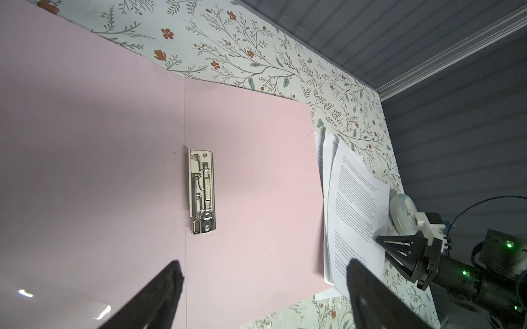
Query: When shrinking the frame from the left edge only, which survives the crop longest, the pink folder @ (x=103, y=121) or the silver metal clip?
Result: the silver metal clip
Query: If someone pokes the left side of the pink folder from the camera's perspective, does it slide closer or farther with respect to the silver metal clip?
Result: closer
